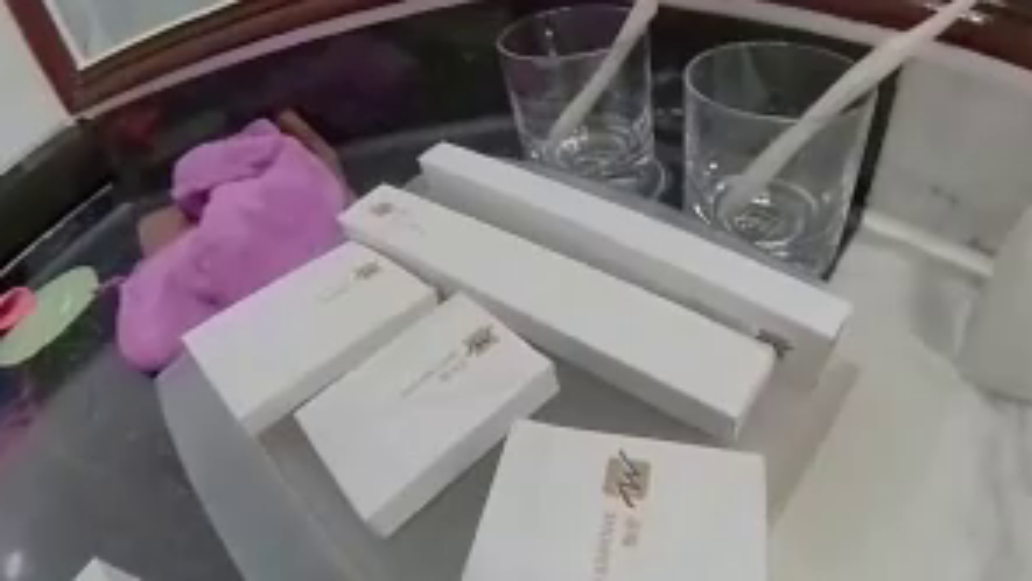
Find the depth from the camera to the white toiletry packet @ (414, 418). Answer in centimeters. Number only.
15.4
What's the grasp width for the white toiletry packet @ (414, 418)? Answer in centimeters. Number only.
7.0
